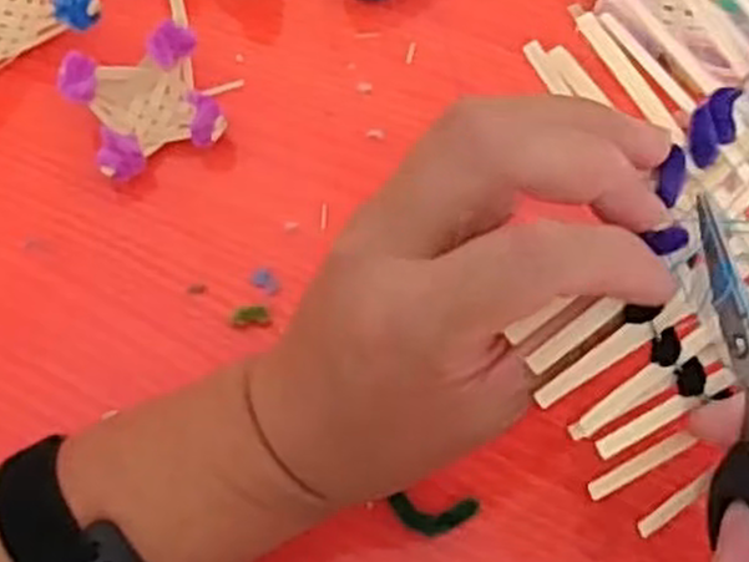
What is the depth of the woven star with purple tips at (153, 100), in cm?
40.2
